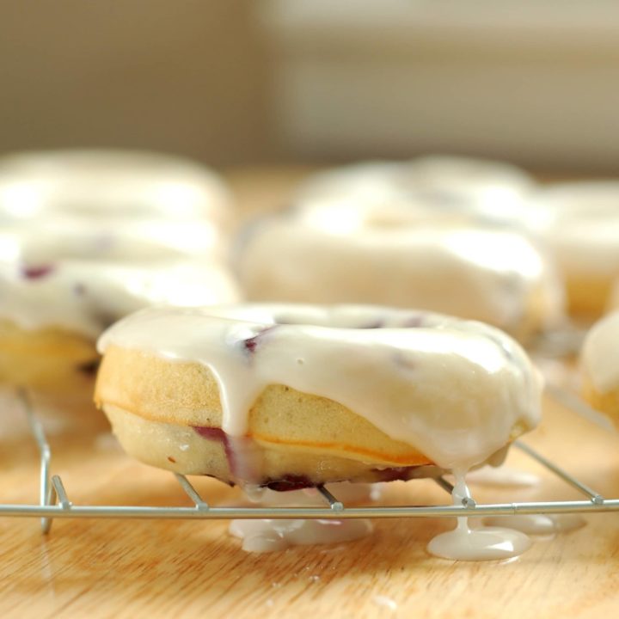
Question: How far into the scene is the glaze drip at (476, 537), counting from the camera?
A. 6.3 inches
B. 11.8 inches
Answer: B. 11.8 inches

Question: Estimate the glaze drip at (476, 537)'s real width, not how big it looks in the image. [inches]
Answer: 0.6 inches

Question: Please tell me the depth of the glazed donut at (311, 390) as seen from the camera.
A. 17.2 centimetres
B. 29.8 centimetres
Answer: B. 29.8 centimetres

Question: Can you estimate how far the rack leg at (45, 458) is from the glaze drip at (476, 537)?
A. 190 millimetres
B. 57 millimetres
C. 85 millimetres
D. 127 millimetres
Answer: C. 85 millimetres

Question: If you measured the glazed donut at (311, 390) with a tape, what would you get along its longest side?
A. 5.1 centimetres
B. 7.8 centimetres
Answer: B. 7.8 centimetres

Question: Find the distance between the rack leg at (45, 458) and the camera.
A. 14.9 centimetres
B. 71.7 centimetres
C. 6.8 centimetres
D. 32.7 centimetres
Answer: D. 32.7 centimetres

